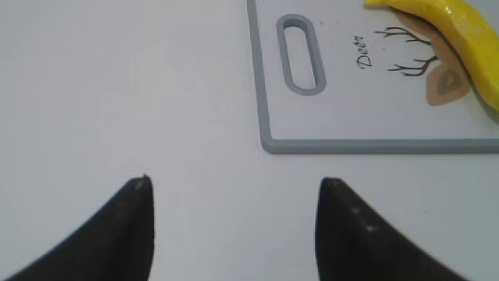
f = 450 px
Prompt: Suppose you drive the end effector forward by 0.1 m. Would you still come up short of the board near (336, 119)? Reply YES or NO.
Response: YES

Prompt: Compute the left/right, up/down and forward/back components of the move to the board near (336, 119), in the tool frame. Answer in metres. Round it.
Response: Shift 0.09 m to the right, 0.10 m down and 0.28 m forward.

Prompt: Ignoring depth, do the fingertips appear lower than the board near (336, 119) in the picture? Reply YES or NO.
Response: YES.

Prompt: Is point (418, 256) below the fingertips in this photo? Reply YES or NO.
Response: YES.

